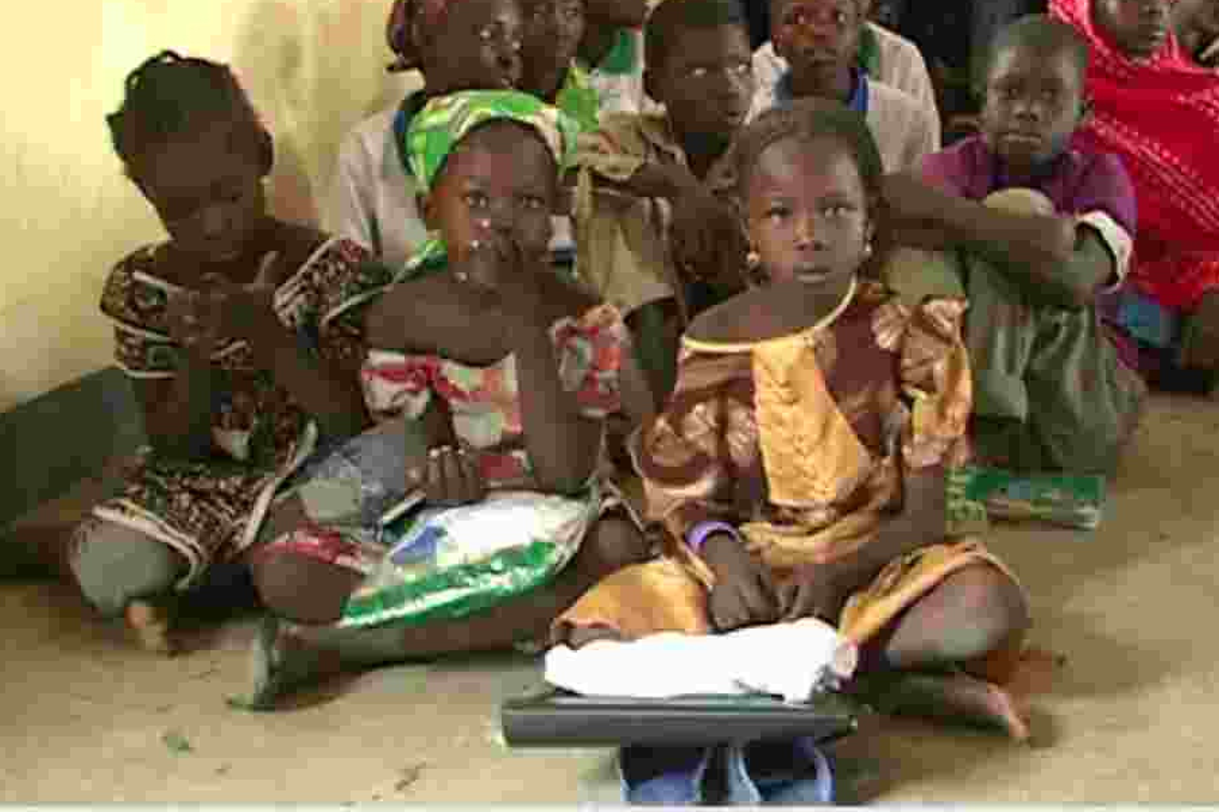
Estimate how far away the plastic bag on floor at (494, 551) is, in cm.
206.2
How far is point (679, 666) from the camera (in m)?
1.77
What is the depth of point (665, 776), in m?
1.74
